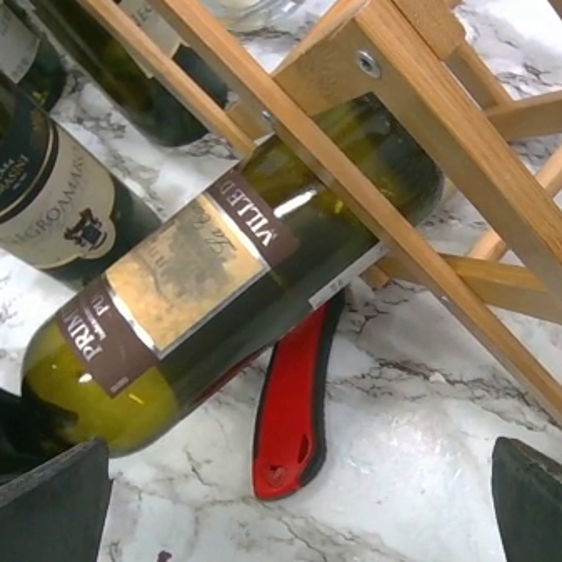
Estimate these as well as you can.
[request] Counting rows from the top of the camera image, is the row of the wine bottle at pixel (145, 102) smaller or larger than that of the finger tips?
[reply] The row number is smaller for the wine bottle at pixel (145, 102).
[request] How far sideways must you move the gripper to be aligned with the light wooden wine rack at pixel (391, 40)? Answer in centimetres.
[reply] Roughly 2.0 cm right.
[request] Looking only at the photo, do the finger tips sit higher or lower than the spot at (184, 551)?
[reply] In the photo, the finger tips appear higher than the spot at (184, 551).
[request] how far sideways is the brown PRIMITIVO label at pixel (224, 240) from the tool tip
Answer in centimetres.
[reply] Close to 3.5 cm left.
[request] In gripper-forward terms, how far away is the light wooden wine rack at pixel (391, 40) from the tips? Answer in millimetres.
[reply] Roughly 61 mm.
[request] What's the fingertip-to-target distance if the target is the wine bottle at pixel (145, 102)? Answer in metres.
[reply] My estimate: 0.351 m.
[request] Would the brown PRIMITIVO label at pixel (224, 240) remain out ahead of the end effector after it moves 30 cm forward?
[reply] No.
